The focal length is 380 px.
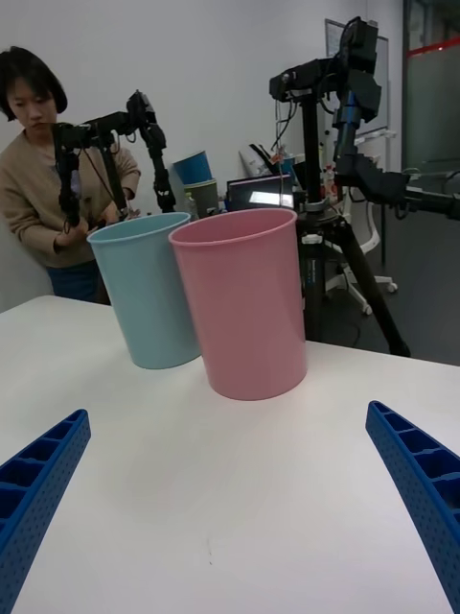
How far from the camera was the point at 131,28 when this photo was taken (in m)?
1.847

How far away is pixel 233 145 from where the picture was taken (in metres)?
2.539

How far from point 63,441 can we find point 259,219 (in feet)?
1.492

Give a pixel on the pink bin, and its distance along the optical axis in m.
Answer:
(243, 303), 0.438 m

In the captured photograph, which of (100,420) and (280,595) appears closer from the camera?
(280,595)

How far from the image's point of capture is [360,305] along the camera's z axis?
7.539ft

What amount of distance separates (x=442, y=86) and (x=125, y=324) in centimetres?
543.3

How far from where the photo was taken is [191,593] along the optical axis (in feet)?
0.952

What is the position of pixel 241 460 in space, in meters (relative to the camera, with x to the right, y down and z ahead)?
(0.017, 0.161, 0.404)

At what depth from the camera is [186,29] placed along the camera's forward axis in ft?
6.966

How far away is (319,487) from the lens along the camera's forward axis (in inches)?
14.03

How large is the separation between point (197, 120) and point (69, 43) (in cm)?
81.6

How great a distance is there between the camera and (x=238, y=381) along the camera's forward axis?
489 mm

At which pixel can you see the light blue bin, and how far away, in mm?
[144, 288], 550 mm

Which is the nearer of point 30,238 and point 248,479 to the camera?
point 248,479

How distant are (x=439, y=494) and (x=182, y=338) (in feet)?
1.692

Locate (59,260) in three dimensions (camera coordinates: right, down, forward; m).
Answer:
(-0.637, -0.190, 1.440)

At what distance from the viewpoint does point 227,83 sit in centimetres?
243.0
